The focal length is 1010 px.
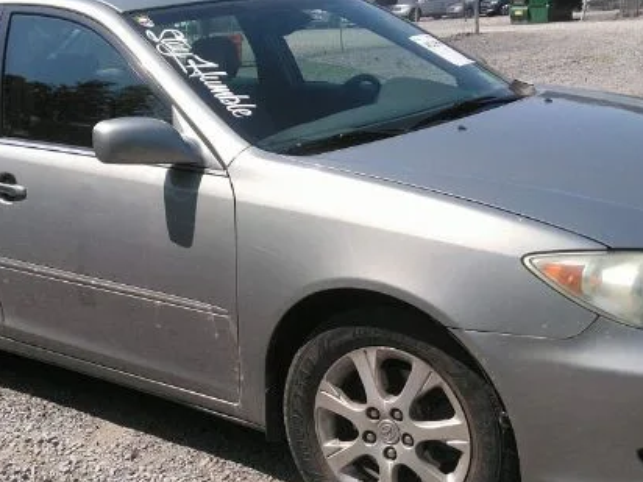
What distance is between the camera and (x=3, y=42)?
3.94 metres

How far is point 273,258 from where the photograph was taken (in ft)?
9.91

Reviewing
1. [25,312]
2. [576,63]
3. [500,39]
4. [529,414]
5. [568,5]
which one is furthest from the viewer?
[568,5]

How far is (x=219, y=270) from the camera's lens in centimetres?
316

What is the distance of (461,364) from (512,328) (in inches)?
7.8

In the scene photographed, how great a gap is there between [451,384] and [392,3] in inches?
1115

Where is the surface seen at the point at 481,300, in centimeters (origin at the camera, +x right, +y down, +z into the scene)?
(42, 16, 265)

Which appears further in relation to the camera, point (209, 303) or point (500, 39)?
point (500, 39)

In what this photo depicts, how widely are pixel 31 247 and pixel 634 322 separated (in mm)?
2185

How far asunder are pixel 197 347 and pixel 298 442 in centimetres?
47

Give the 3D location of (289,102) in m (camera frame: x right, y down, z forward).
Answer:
(-0.11, -0.48, 3.52)

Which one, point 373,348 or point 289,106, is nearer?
point 373,348

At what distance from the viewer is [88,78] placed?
3.65 metres

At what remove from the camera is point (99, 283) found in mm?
3500

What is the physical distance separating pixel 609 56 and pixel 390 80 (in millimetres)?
14409

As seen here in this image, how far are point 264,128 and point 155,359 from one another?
0.87 metres

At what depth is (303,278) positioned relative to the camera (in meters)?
2.95

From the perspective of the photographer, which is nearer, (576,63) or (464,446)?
(464,446)

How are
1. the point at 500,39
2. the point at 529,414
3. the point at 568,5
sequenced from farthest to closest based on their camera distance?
the point at 568,5 > the point at 500,39 > the point at 529,414

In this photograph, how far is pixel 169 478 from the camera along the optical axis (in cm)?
352

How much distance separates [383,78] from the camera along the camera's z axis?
3.87 metres

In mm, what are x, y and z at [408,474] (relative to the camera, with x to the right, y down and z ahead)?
(255, 689, 2953)

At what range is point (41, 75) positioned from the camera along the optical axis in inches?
150
